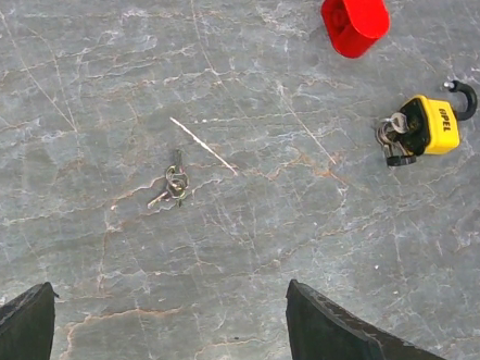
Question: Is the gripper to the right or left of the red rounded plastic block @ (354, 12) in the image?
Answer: Left.

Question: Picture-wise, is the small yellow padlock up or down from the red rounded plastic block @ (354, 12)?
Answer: Down.

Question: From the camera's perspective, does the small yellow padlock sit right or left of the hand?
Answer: Right.

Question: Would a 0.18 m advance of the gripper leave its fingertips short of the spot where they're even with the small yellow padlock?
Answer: Yes.

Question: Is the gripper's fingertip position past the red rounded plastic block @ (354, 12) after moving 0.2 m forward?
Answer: No.

